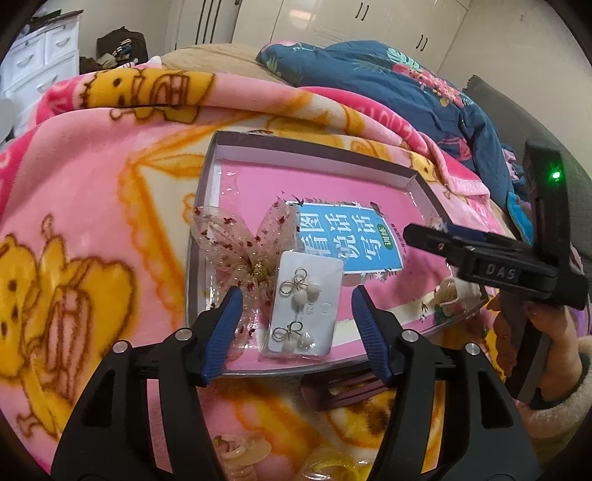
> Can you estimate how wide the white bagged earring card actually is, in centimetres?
about 4.0 cm
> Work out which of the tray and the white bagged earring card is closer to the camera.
the white bagged earring card
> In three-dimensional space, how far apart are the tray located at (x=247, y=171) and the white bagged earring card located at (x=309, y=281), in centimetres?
about 16.0 cm
